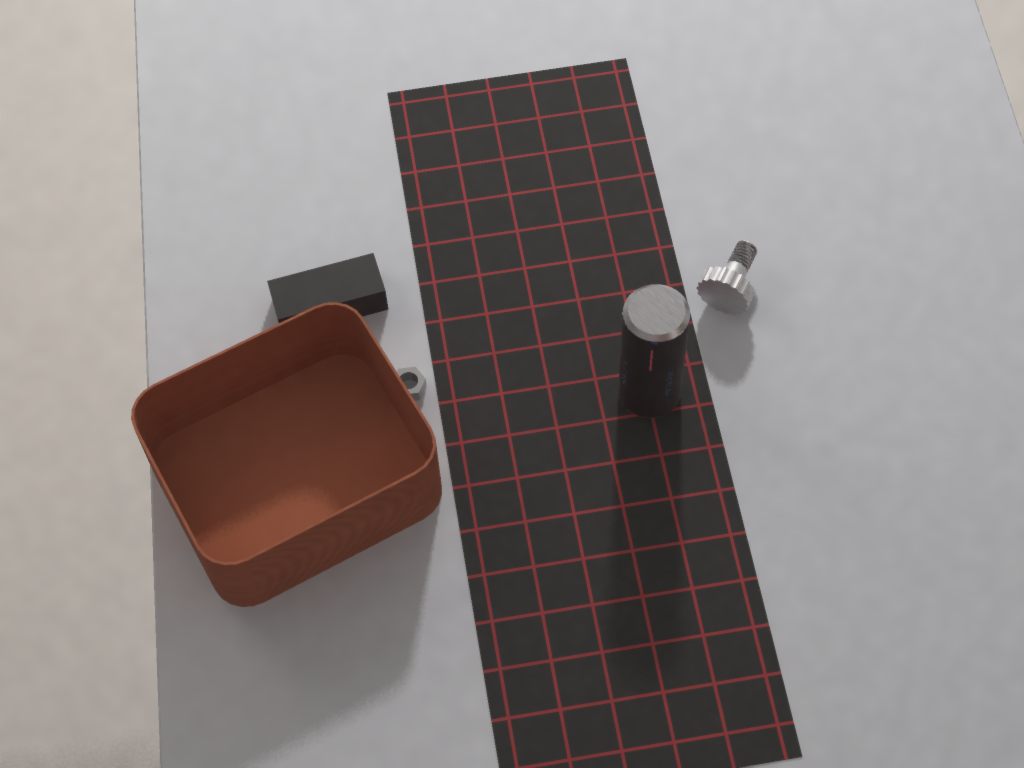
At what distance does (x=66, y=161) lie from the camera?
2.478 m

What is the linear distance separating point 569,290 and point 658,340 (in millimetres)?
196

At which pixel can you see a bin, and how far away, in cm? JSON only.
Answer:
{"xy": [289, 452], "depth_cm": 149.1}

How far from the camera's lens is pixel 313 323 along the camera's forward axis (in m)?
1.481

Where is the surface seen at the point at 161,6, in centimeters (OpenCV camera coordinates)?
(-34.3, -36.9, 173.9)

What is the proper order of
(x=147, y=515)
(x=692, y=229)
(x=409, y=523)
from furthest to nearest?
(x=147, y=515) → (x=692, y=229) → (x=409, y=523)

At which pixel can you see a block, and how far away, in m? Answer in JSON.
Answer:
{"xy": [331, 287], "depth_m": 1.538}

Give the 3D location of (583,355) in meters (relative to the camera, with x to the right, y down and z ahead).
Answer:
(0.062, -0.025, 1.533)

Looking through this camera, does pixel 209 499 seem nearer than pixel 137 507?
Yes

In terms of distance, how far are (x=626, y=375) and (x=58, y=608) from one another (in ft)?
3.229

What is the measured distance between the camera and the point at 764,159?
5.352 feet

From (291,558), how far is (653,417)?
1.076ft

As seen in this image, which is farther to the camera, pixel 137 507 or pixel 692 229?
pixel 137 507

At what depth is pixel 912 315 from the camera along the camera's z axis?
60.86 inches

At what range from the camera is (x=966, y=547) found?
1.437m

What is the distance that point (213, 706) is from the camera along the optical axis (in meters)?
1.387

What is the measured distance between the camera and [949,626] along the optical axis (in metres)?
1.405

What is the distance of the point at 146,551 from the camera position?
218.4 cm

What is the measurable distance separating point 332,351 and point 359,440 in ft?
0.286
